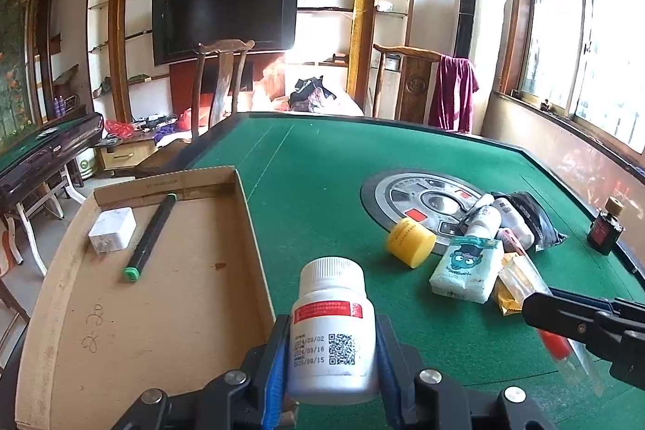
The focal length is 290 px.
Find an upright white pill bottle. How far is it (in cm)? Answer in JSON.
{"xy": [332, 331], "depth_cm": 9.3}
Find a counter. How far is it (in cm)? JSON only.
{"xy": [316, 196], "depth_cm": 36.0}
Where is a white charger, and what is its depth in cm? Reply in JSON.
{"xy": [112, 231], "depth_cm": 22.1}
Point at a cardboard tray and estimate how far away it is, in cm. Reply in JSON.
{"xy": [251, 233], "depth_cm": 23.0}
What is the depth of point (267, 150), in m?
0.482
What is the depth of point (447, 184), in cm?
42.3
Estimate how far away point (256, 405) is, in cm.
6.9
